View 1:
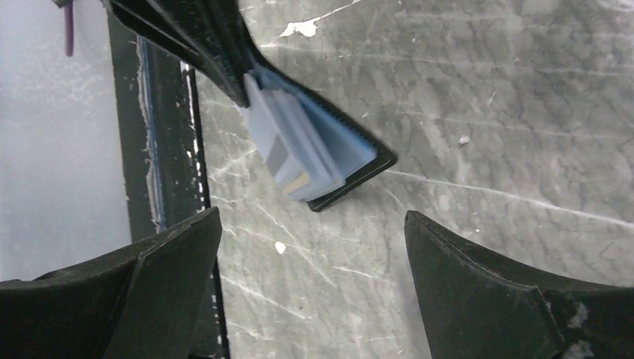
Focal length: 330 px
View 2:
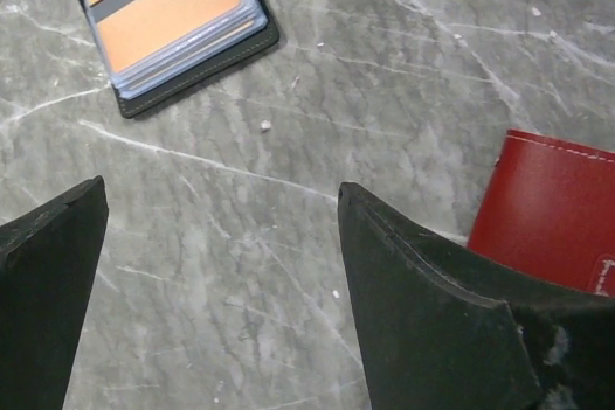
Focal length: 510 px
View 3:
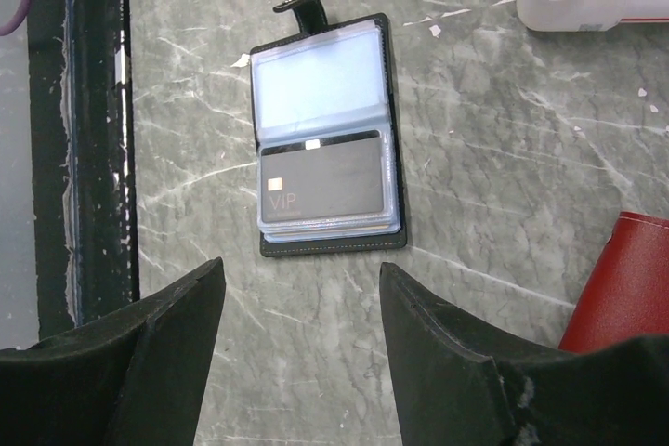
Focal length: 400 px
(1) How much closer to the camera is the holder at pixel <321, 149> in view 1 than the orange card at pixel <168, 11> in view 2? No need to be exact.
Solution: 5 in
